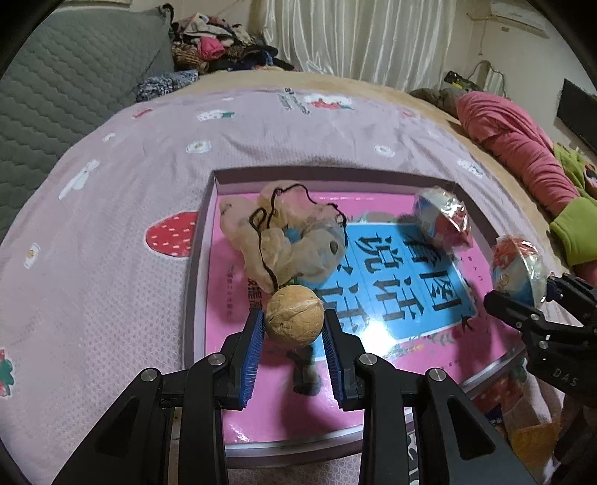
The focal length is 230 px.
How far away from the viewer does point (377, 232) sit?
8.13 inches

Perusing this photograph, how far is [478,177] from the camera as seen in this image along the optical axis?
333 millimetres

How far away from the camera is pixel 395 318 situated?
6.06 inches

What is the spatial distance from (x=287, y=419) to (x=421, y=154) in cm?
40.9

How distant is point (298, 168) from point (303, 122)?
0.634ft

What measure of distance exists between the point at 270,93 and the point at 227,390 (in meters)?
0.633

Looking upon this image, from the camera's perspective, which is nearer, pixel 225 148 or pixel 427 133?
pixel 225 148

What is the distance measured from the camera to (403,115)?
50.9cm

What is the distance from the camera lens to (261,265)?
4.39 inches

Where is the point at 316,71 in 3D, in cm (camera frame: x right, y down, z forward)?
(20.3, -172.5, 164.9)

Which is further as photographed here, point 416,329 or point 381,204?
point 381,204

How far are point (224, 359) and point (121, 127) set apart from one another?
0.543 metres

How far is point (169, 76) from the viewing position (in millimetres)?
658

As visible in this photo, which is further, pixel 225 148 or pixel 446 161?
pixel 446 161

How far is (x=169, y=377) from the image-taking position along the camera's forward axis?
0.223ft

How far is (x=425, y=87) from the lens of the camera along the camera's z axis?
6.217 feet

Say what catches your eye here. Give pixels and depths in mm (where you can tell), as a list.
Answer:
- shallow box (194,261): 142 mm
- tan walnut (294,321): 104 mm
- lilac strawberry-print blanket (112,261): 156 mm
- pink quilt (522,149)
- crumpled beige mesh pouch (287,239)

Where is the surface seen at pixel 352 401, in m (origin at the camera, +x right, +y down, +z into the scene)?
(0.019, 0.049, 0.064)
